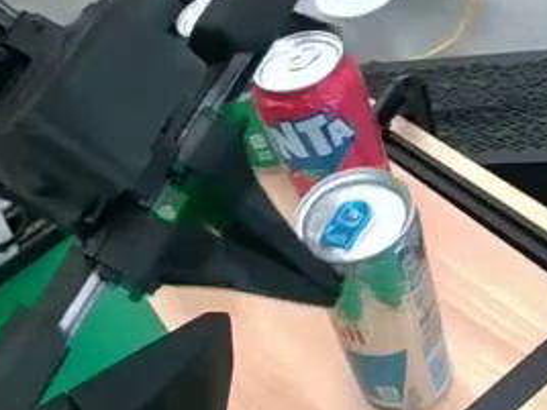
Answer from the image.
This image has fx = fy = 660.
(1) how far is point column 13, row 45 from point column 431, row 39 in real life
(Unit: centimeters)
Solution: Around 198.1 cm
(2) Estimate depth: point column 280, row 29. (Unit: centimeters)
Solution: Around 25.5 cm
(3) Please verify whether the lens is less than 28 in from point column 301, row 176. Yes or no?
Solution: Yes
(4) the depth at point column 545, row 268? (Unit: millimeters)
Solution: Around 412 mm
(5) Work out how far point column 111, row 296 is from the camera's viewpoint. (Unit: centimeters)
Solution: Around 55.1 cm
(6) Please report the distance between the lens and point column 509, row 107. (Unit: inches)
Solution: Around 36.6 in
